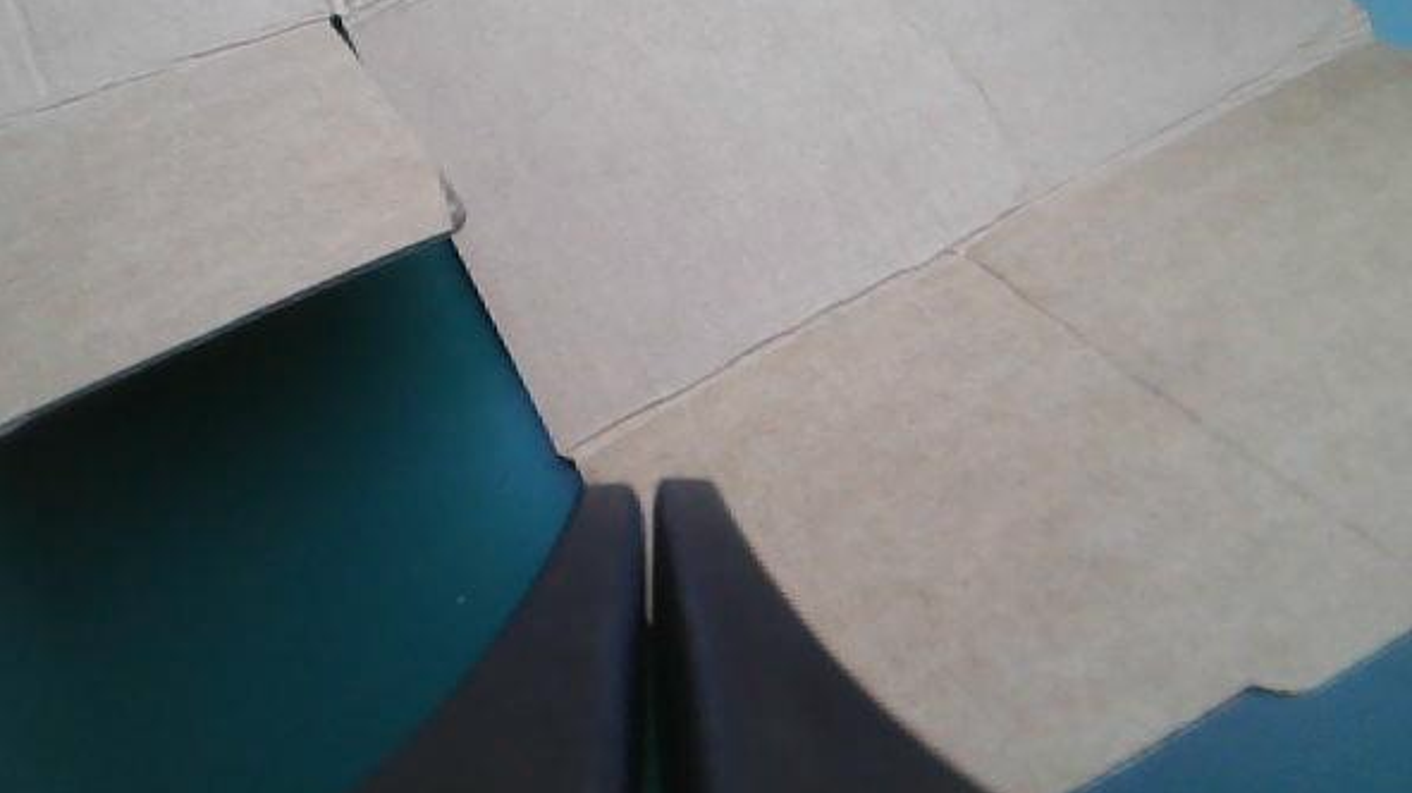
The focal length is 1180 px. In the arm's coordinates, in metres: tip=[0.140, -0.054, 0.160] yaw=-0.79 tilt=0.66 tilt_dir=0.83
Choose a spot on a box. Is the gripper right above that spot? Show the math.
Box: at (1007, 533)
Where the gripper would land: (672, 591)
Gap right in the image ~ 0.058 m
Gap up in the image ~ 0.009 m
Image right, in the arm's axes = (cos(yaw), sin(yaw)) = (cos(-0.79), sin(-0.79)) = (0.704, -0.710)
Image up, in the arm's axes = (-sin(yaw), cos(yaw)) = (0.710, 0.704)
Move = gap right * image right + gap up * image up = 0.058 * (0.704, -0.710) + 0.009 * (0.710, 0.704) = (0.047, -0.035) m
Goal = tip + move = (0.140, -0.054) + (0.047, -0.035) = (0.187, -0.089) m
Distance to move = sqrt(0.047**2 + (-0.035)**2) = 0.059 m
Lined up (within 0.02 m)? 0.059 >= 0.02, so no
